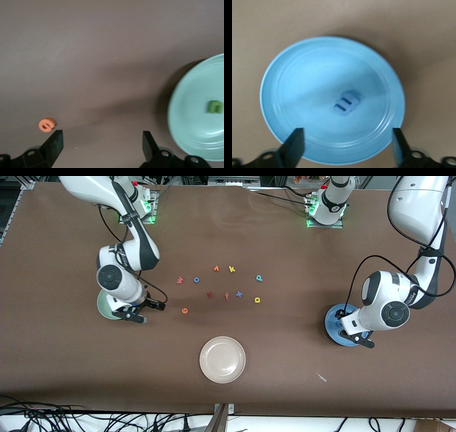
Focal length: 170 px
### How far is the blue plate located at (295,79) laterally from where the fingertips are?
left: 80 mm

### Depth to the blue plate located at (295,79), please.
roughly 245 mm

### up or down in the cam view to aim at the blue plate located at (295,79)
up

